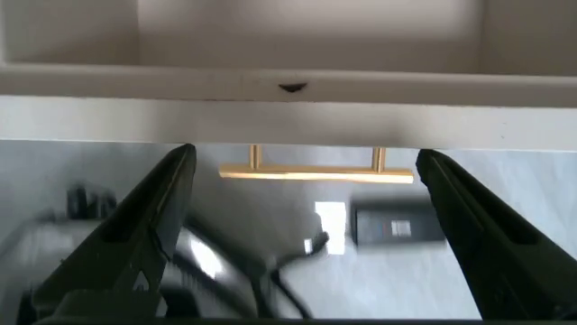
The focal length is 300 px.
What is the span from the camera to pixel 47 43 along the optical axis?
171 mm
